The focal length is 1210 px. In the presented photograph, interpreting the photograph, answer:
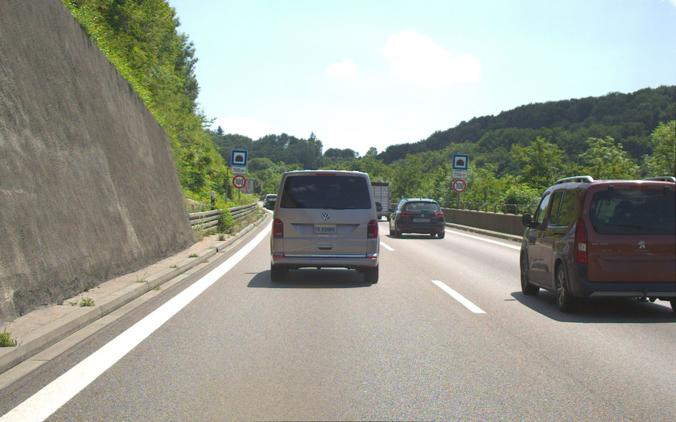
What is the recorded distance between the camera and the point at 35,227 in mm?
14379

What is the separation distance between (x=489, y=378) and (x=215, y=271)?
13556 millimetres

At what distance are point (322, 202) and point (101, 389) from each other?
1042 cm

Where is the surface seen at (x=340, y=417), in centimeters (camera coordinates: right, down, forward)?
(4, 144, 828)

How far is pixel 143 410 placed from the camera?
8.36 metres

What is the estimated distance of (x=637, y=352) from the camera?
474 inches

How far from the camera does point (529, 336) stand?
43.9ft

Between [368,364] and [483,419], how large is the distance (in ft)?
8.52

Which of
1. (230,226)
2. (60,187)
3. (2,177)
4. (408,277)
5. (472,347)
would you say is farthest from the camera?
(230,226)

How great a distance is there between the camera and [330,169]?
64.9 feet

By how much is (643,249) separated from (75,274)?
728 cm

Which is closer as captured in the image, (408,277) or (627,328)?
(627,328)

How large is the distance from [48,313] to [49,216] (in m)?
1.96

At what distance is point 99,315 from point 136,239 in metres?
7.34

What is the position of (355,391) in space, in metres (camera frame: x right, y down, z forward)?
(0.15, 1.42, 9.32)

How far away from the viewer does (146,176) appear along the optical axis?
80.6 ft

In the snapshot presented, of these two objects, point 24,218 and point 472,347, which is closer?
point 472,347

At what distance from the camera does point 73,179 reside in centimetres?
1730

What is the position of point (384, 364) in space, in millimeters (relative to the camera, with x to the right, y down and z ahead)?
(442, 1411, 10868)

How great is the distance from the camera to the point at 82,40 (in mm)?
20947

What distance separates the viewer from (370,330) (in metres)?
13.5

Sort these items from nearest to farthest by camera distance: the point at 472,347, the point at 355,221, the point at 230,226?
1. the point at 472,347
2. the point at 355,221
3. the point at 230,226
